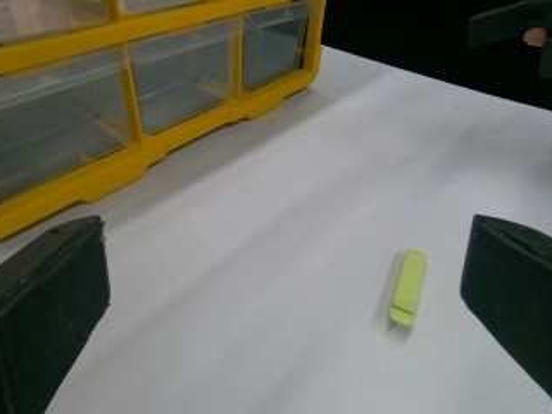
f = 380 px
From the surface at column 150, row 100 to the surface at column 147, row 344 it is twenty centimetres.
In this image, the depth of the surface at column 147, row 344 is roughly twenty centimetres.
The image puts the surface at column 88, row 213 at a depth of twenty-eight centimetres.
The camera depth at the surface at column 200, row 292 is twenty-three centimetres.
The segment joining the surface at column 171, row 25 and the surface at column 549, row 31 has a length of twenty-nine centimetres.
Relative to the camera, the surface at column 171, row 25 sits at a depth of twenty-eight centimetres.
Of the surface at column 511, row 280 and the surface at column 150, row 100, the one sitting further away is the surface at column 150, row 100.
